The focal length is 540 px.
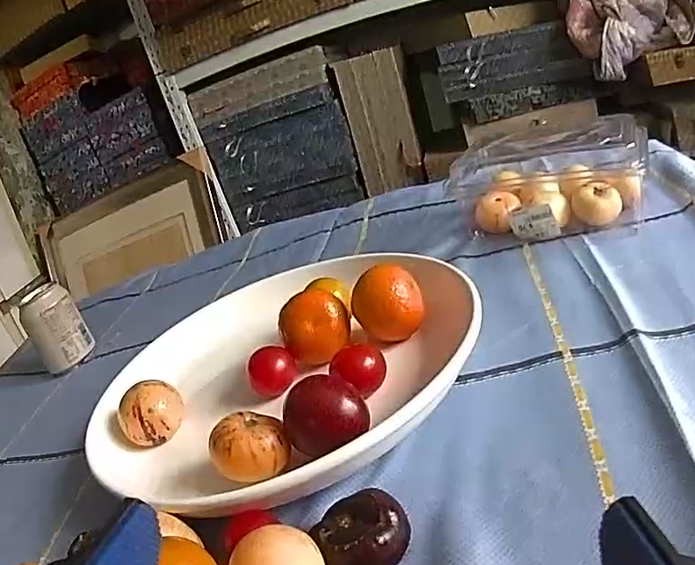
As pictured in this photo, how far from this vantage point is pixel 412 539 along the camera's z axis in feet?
0.671

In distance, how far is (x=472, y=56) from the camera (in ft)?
4.076

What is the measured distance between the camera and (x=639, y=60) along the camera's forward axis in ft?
3.470

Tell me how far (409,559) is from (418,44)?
139.2 cm

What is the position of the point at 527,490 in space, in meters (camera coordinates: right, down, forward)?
(0.076, 0.087, 0.208)

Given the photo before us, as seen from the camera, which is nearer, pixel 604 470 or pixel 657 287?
pixel 604 470

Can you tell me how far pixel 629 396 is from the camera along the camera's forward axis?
0.233 metres

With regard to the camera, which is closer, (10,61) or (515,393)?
(515,393)

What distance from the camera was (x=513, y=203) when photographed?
0.458 m

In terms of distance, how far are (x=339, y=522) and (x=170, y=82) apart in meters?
1.441

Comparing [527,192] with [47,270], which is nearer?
[527,192]

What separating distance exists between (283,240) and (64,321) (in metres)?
0.273

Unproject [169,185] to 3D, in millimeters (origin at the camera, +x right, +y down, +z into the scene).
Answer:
(-488, -273, 1417)

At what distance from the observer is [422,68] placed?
1405 mm

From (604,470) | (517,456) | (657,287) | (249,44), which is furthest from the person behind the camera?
(249,44)

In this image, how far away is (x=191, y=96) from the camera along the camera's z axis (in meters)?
1.417

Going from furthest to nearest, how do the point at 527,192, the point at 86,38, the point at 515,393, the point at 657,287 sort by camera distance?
the point at 86,38 > the point at 527,192 > the point at 657,287 > the point at 515,393

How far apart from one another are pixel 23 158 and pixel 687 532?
195.1 centimetres

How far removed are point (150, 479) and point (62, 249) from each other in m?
1.497

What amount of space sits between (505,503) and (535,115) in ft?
4.047

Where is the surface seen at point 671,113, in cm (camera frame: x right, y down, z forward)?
(77.7, -44.0, 110.8)

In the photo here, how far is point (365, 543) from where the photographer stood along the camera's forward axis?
0.620ft

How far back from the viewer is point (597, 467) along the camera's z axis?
0.203 meters
